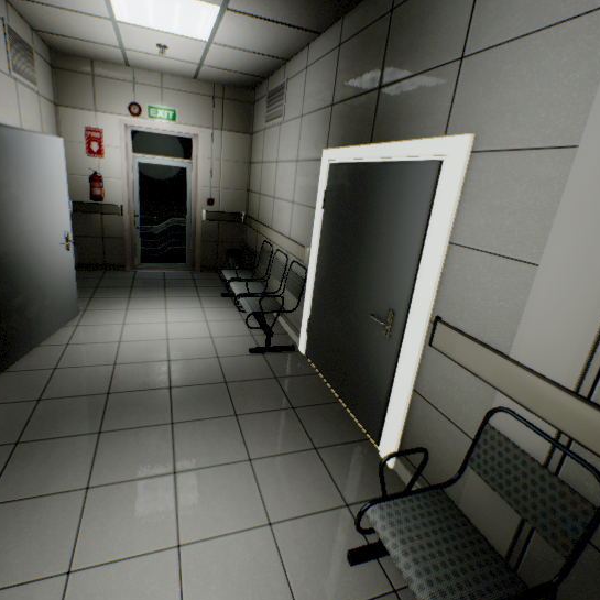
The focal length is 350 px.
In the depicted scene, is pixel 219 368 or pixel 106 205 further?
pixel 106 205

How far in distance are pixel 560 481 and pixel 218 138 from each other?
6473mm

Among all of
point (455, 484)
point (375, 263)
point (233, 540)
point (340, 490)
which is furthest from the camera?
point (375, 263)

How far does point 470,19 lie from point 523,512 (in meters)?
2.44

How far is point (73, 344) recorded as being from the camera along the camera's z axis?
3.67 meters

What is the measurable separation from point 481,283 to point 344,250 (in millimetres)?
1427

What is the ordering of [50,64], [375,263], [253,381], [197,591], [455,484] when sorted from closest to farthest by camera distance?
[197,591], [455,484], [375,263], [253,381], [50,64]

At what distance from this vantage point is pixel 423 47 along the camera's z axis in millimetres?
2234

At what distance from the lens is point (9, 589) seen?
155 centimetres

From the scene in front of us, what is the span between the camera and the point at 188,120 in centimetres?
595

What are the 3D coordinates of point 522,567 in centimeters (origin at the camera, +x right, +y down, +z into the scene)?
(103, 125, 169)

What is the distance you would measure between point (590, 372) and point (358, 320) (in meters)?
1.65

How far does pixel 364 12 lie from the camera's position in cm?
284

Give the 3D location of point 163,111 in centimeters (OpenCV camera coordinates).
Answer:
(-228, -313, 576)

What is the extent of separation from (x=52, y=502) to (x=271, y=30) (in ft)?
14.3

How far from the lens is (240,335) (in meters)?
4.35

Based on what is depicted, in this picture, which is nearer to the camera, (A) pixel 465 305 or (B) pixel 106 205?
(A) pixel 465 305

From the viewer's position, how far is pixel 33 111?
4.19m

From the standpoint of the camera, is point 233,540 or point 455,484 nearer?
point 233,540

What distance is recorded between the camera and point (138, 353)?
363 centimetres

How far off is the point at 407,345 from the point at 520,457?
89 cm

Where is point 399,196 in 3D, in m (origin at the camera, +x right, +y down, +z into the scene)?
(0.67, -0.70, 2.41)

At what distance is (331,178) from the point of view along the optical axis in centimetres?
333
